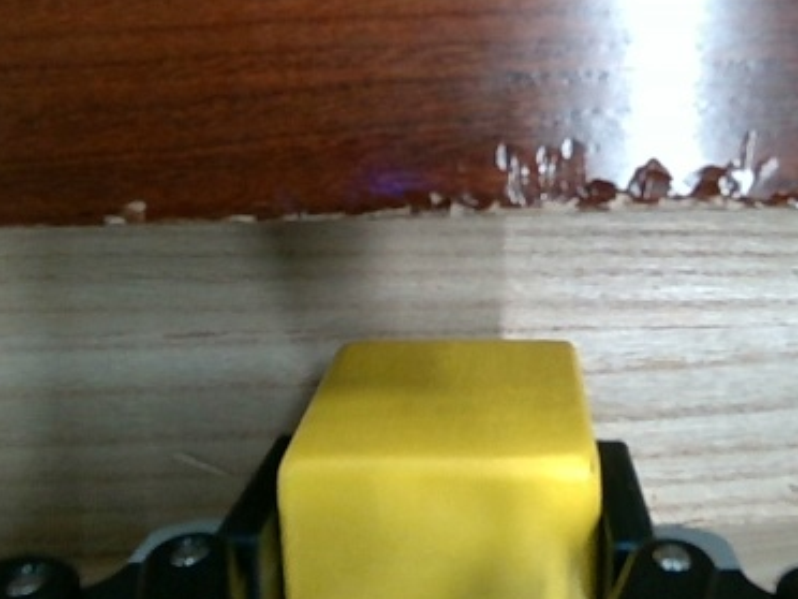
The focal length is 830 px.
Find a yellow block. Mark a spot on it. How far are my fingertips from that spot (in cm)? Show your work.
Where the fingertips would meet: pixel (456, 486), depth ≈ 16.4 cm
Yellow block: pixel (436, 479), depth ≈ 12.9 cm
Ahead = object depth - fingertip depth = 12.9 - 16.4 = -3.5 cm
Right of the fingertips ≈ -0.1 cm
Down from the fingertips ≈ -1.4 cm
Distance = √(ahead² + right² + down²) = √((-3.5)² + (-0.1)² + (-1.4)²) = 3.8 cm
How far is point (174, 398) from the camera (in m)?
0.207
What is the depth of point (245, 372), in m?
0.208
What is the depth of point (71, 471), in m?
0.205
